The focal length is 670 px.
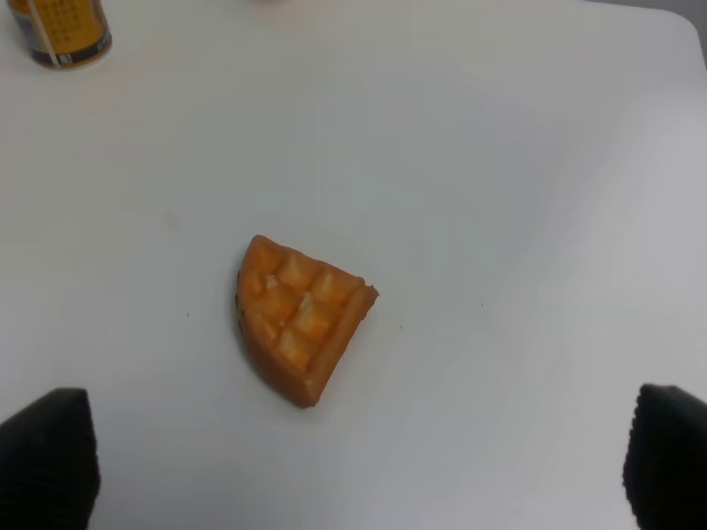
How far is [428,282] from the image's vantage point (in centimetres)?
42.0

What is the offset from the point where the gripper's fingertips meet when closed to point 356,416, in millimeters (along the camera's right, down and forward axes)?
(-2, 52, 244)

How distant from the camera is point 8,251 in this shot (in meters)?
0.420

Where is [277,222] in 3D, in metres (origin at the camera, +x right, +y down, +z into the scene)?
(-0.052, -0.029, 0.447)

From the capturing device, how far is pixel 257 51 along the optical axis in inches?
21.90

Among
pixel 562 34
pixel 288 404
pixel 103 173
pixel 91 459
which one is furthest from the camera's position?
pixel 562 34

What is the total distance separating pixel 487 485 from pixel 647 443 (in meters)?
0.241

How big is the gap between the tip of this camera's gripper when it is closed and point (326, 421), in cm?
24.9

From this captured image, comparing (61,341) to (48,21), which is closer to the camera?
(61,341)

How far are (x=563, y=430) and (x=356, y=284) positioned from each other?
0.137 metres

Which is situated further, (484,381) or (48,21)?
(48,21)

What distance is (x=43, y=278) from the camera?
410 millimetres

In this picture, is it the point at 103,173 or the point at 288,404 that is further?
the point at 103,173

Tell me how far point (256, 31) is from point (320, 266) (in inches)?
10.87

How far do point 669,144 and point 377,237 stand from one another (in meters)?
0.238

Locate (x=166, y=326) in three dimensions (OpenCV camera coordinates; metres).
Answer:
(-0.112, 0.036, 0.398)

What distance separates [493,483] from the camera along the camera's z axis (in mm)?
342

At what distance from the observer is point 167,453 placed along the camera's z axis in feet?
1.148

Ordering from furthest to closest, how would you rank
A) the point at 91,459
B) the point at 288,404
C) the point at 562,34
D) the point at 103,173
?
the point at 562,34 > the point at 103,173 > the point at 288,404 > the point at 91,459

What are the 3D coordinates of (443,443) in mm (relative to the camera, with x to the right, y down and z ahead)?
(46, 94, 356)

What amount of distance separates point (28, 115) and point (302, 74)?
0.673 ft

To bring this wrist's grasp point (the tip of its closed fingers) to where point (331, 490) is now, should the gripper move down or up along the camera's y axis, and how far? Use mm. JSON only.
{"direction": "down", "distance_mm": 83}

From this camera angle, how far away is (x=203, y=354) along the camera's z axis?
385mm

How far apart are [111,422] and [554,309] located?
26.1 centimetres

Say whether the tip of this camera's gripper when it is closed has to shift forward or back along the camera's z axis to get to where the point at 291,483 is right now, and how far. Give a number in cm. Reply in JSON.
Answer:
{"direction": "forward", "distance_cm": 22.1}

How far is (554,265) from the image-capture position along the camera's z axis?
0.430 m

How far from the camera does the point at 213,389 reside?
1.223 feet
